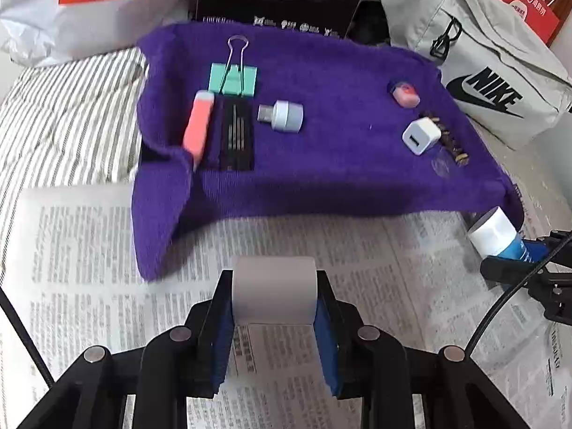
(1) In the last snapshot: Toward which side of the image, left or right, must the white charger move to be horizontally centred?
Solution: Left.
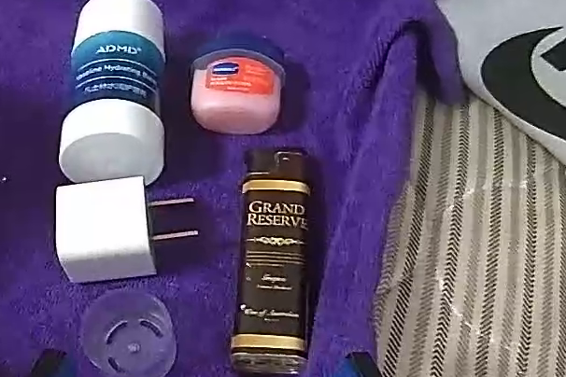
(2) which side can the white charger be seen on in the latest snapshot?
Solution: Left.
